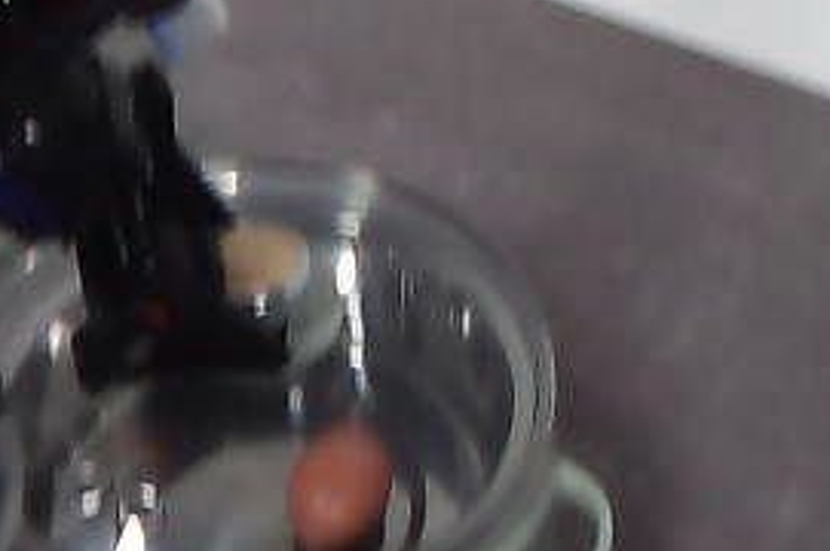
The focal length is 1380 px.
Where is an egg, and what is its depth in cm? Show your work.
Location: (344, 476)
Edge pixels: (289, 492), (390, 492)
Apparent size = 390 - 289 = 101 px
Physical size ≈ 4.3 cm
Distance = focal length · physical size / apparent size = 1380 · 4.3 / 101 = 58.8 cm
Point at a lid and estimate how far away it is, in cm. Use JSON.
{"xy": [154, 482], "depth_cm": 63.6}
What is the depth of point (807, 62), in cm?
94.5
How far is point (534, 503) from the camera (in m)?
0.519
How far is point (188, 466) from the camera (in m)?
0.649
